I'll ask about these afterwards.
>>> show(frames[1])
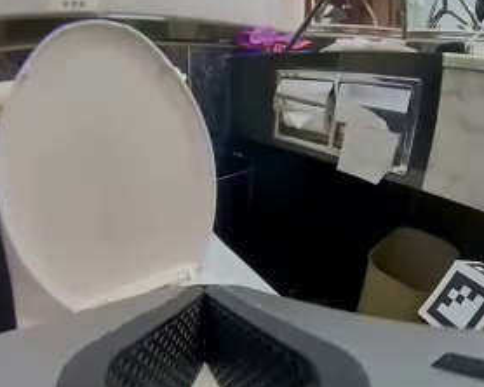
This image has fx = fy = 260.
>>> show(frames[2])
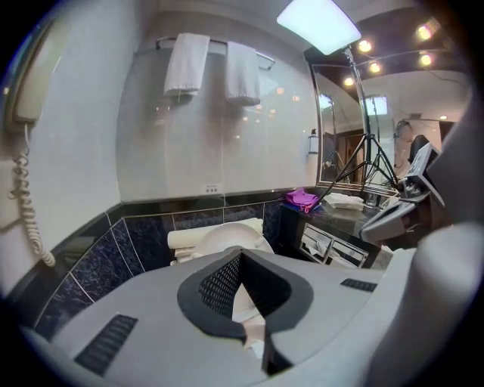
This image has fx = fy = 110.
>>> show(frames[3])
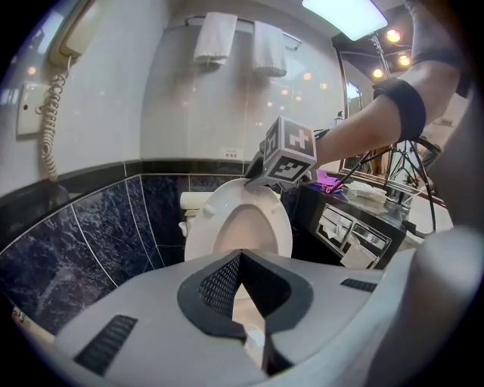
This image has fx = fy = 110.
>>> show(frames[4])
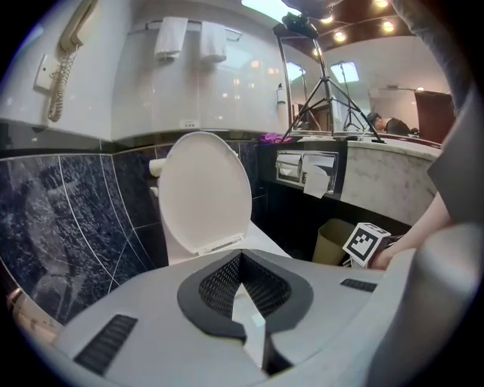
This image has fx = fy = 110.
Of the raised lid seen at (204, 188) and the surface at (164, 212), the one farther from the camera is the raised lid seen at (204, 188).
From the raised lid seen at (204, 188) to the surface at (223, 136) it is 36.2 cm.
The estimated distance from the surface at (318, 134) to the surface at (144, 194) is 124.8 cm.
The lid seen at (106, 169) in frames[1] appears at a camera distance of 37.0 cm.
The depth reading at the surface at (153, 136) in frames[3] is 38.3 cm.
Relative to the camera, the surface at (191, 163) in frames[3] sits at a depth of 45.5 cm.
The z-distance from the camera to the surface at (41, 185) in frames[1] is 30.7 cm.
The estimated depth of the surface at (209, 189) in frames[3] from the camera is 51.0 cm.
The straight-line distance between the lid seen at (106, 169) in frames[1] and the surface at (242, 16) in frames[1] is 60.2 cm.
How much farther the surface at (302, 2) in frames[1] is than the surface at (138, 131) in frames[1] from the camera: 39.1 cm.
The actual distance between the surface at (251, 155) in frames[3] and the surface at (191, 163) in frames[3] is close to 26.3 cm.
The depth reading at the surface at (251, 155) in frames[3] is 50.2 cm.
